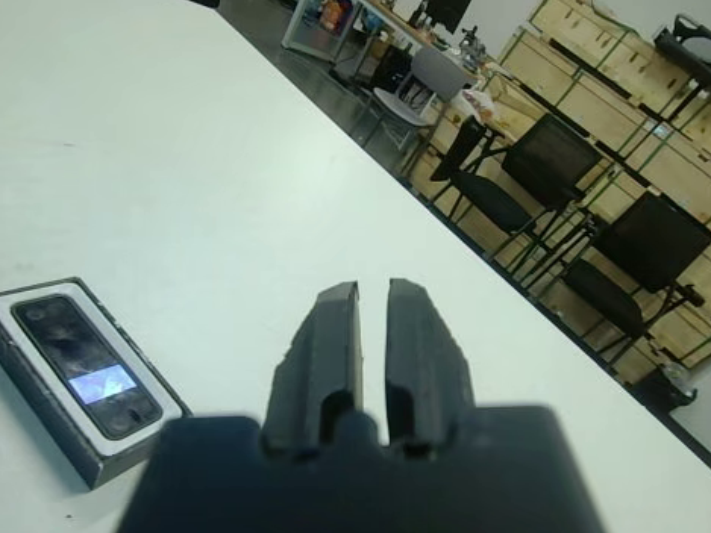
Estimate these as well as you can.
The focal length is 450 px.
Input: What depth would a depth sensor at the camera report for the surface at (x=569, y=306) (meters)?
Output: 2.40
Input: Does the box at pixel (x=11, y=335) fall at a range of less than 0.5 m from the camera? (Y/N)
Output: Y.
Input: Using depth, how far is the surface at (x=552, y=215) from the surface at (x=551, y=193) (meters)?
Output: 0.14
